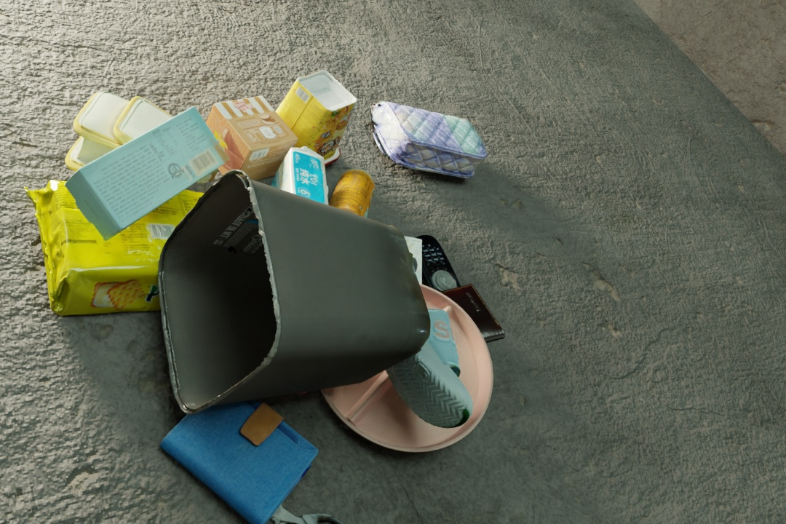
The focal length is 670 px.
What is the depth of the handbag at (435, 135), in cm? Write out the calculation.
Endpoints: (372, 129), (486, 154)
Actual span ≈ 20.8 cm
Span in the image = √((486 − 372)² + (154 − 129)²) = 117 px
Depth = focal length × actual span / span in the image = 670 × 20.8 / 117 = 119.1 cm
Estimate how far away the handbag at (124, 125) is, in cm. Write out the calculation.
Endpoints: (66, 166), (167, 112)
Actual span ≈ 14.5 cm
Span in the image = √((167 − 66)² + (166 − 112)²) = 115 px
Depth = focal length × actual span / span in the image = 670 × 14.5 / 115 = 84.5 cm
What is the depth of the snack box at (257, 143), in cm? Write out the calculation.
Endpoints: (216, 135), (295, 135)
Actual span ≈ 11.5 cm
Span in the image = 295 − 216 = 79 px
Depth = focal length × actual span / span in the image = 670 × 11.5 / 79 = 97.5 cm
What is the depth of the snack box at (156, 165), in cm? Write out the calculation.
Endpoints: (81, 212), (210, 130)
Actual span ≈ 16.9 cm
Span in the image = √((210 − 81)² + (212 − 130)²) = 153 px
Depth = focal length × actual span / span in the image = 670 × 16.9 / 153 = 74.0 cm
